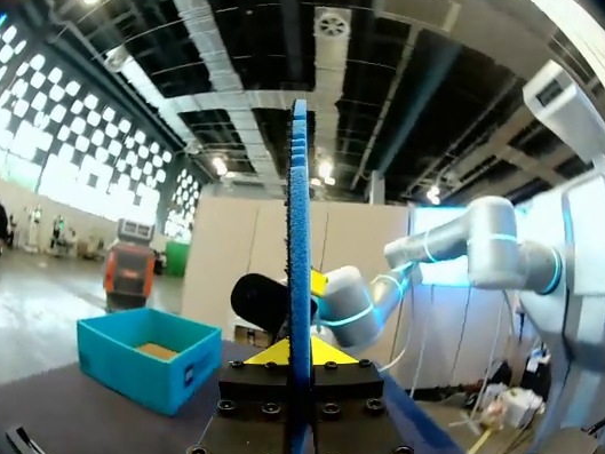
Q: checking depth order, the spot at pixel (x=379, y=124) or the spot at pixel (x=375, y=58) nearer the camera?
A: The spot at pixel (x=375, y=58) is nearer the lens.
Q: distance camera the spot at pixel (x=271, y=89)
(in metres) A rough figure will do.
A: Around 4.4 m.
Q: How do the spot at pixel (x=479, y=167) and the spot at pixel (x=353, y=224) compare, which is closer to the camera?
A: The spot at pixel (x=353, y=224) sits closer.
